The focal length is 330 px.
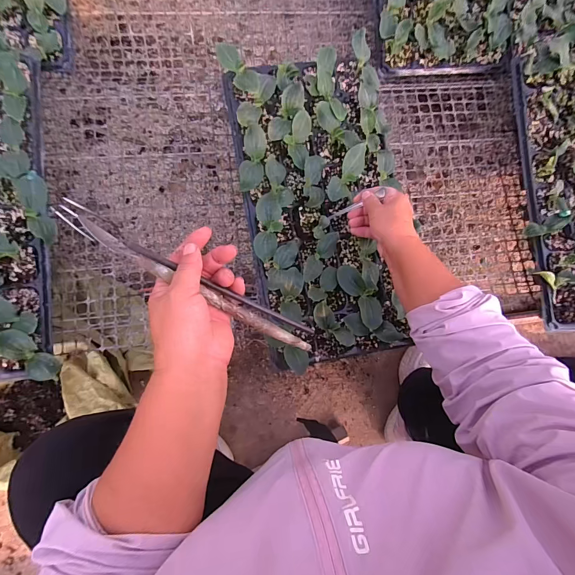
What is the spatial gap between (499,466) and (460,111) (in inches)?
39.94

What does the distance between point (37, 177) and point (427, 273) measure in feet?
1.775

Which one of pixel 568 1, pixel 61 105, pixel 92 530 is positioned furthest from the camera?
pixel 61 105

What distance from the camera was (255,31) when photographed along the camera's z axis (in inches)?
36.71

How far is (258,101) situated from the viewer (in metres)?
0.542

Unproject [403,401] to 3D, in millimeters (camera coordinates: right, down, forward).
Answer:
(228, 225, 626)

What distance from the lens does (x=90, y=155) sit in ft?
2.630

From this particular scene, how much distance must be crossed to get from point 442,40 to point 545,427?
69.0 centimetres

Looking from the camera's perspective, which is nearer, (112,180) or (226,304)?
(226,304)

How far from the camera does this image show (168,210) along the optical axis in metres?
0.788

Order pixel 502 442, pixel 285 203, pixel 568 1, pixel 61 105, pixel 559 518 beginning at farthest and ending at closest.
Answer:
pixel 61 105
pixel 568 1
pixel 285 203
pixel 502 442
pixel 559 518

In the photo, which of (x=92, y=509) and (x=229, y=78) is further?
(x=229, y=78)

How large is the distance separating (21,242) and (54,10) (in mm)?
415

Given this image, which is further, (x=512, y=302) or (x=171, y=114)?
(x=171, y=114)

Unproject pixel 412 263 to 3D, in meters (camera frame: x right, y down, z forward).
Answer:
(0.144, -0.026, 0.379)

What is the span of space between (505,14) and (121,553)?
954 millimetres

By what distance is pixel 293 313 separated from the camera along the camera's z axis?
45.7 cm

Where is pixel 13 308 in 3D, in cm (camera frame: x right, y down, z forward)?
(-37.0, 3.0, 44.6)

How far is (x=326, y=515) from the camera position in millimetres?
189

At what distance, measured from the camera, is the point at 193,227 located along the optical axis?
771mm

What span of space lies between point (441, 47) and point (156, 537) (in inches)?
32.63

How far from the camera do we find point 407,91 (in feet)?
3.082

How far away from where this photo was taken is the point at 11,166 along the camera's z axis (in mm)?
489
